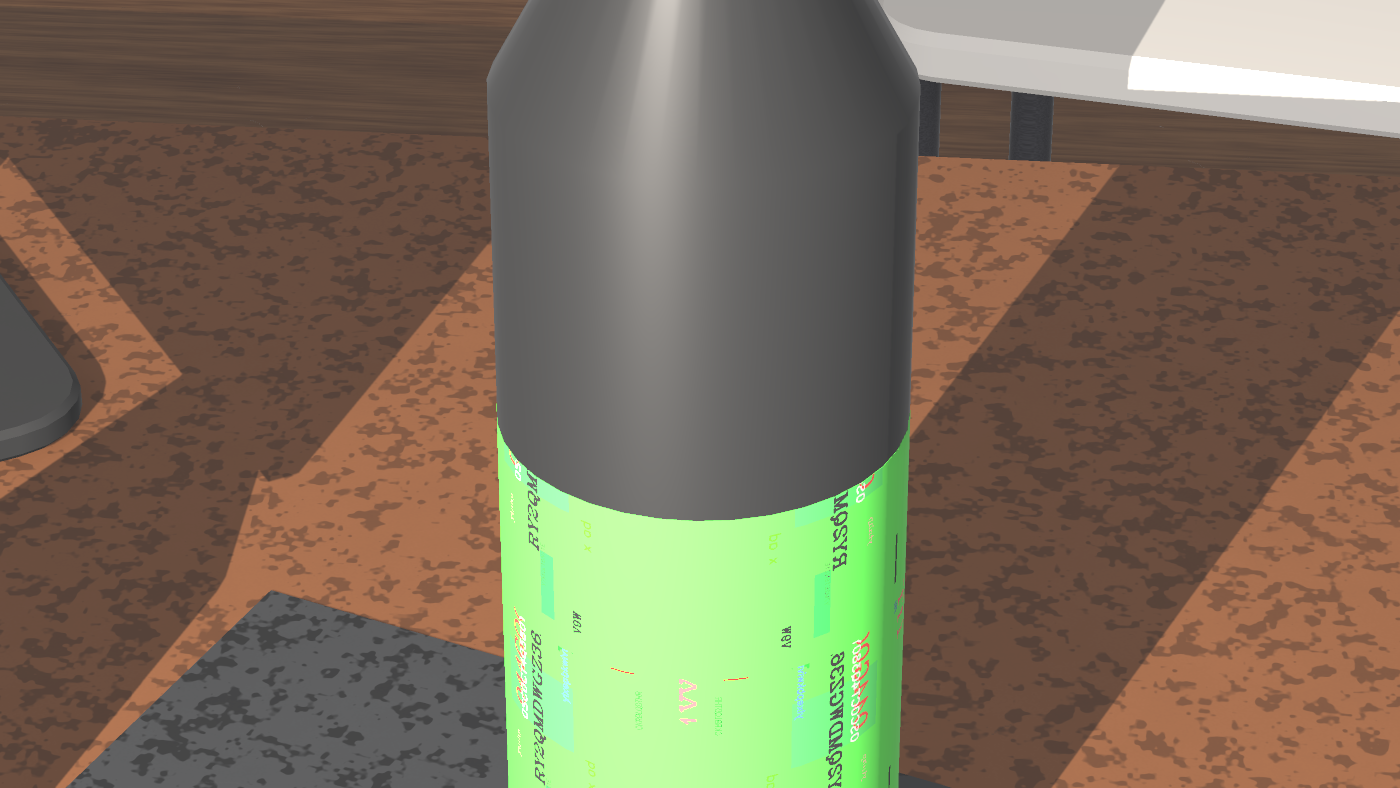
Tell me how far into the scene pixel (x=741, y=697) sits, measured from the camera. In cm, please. roughly 82.3cm
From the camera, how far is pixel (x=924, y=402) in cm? roughly 113.6cm
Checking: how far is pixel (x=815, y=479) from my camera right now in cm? roughly 80.2cm
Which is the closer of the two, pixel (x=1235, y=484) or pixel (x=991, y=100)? pixel (x=1235, y=484)
